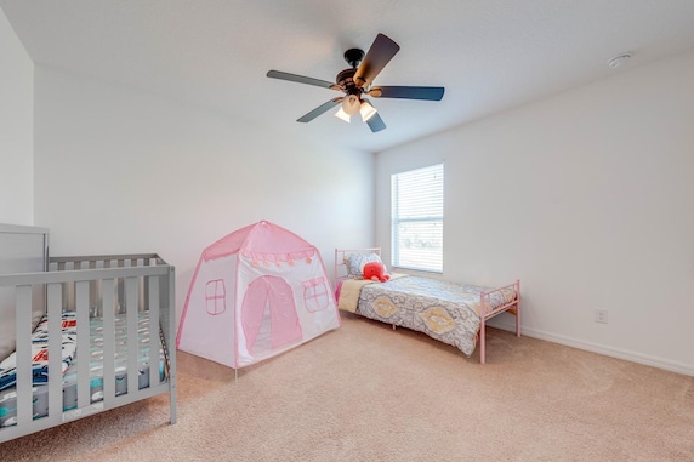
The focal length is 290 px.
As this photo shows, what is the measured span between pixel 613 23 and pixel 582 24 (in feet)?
0.59

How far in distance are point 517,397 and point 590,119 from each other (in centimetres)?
231

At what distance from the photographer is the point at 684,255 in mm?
1961

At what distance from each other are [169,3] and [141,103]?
4.40 ft

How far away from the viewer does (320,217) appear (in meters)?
3.86

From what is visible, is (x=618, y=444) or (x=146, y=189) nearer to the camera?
(x=618, y=444)

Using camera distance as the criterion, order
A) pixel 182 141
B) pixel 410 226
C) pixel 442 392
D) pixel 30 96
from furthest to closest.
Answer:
1. pixel 410 226
2. pixel 182 141
3. pixel 30 96
4. pixel 442 392

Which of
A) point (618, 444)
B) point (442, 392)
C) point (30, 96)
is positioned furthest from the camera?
point (30, 96)

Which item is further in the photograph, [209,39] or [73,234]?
[73,234]

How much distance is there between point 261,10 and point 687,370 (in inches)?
144

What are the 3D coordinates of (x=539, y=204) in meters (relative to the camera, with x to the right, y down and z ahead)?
(1.84, -0.25, 2.69)

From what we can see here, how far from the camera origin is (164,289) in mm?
1953

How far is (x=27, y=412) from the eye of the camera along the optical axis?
4.05ft

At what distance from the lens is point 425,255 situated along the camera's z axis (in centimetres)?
381

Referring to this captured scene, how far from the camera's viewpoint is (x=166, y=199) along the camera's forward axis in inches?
110

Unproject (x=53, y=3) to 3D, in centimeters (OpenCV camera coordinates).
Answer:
(-163, -126, 168)

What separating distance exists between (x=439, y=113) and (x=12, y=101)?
3.32m

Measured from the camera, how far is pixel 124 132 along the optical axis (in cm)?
260

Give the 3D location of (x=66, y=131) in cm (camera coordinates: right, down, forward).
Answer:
(-224, -79, 238)

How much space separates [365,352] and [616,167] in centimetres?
255

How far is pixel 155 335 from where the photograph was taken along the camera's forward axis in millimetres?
1509

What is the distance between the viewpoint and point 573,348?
241cm

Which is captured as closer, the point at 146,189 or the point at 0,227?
the point at 0,227
